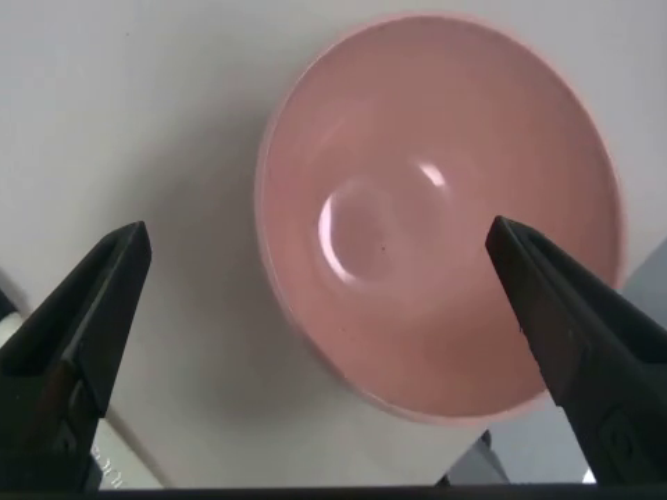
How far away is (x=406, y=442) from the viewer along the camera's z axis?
24.0 cm

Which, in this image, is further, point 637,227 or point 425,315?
point 637,227

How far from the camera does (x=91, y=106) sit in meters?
0.209

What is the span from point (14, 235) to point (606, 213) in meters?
0.249

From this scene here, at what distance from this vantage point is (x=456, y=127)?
8.95 inches

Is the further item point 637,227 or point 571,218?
point 637,227

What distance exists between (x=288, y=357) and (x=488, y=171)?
133 millimetres

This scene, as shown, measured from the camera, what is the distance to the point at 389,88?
0.215m

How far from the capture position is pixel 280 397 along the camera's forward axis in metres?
0.220

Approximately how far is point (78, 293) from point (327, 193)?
147 mm

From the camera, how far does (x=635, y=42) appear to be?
346 millimetres

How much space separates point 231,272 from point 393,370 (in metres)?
0.090

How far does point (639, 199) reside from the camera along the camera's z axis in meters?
0.326

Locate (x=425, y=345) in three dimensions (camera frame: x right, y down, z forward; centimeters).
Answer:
(4.0, 4.2, 20.4)

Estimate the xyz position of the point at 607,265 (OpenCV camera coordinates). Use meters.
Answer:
(0.107, 0.006, 0.192)

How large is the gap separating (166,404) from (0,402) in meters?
0.144

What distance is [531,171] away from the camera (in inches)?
8.61

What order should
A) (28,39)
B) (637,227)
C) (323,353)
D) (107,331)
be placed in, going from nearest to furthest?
(107,331) < (323,353) < (28,39) < (637,227)

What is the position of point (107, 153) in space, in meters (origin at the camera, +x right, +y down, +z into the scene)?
(-0.107, -0.046, 0.208)

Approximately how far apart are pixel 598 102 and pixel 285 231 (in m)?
0.247

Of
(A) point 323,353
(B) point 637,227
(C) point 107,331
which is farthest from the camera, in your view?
(B) point 637,227

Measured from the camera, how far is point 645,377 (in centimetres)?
7.9

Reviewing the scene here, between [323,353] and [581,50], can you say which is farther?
[581,50]
